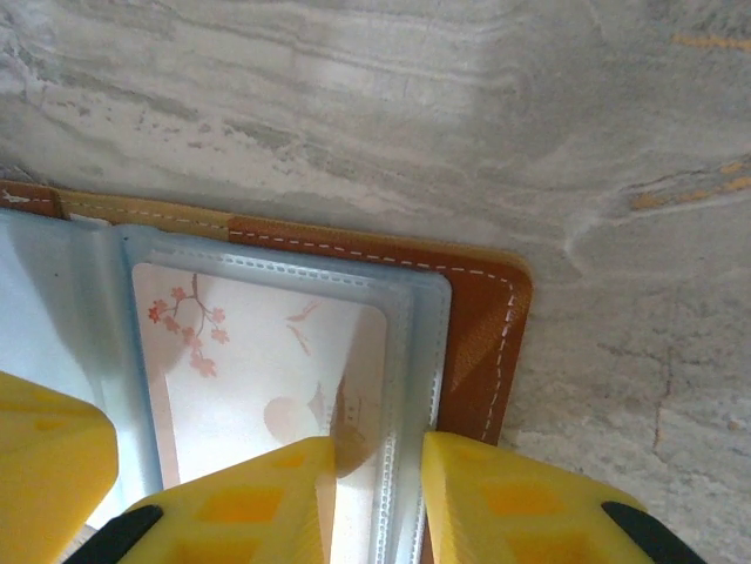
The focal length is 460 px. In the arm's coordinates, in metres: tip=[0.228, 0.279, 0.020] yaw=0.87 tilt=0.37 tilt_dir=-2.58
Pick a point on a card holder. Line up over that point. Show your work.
Card holder: at (82, 317)
Spot straight below the gripper: (382, 455)
Error right in the image ≈ -0.073 m
Error up in the image ≈ 0.022 m
Image right, in the arm's axes = (cos(yaw), sin(yaw)) = (cos(0.87), sin(0.87)) = (0.645, 0.764)
Image up, in the arm's axes = (-sin(yaw), cos(yaw)) = (-0.764, 0.645)
Move = error right · image right + error up · image up = -0.073 · (0.645, 0.764) + 0.022 · (-0.764, 0.645) = (-0.064, -0.042) m
Goal = tip + move = (0.228, 0.279) + (-0.064, -0.042) = (0.164, 0.237) m
Length of the move = √((-0.064)² + (-0.042)²) = 0.077 m
Lined up to begin with (within 0.02 m)? 0.077 ≥ 0.02, so no
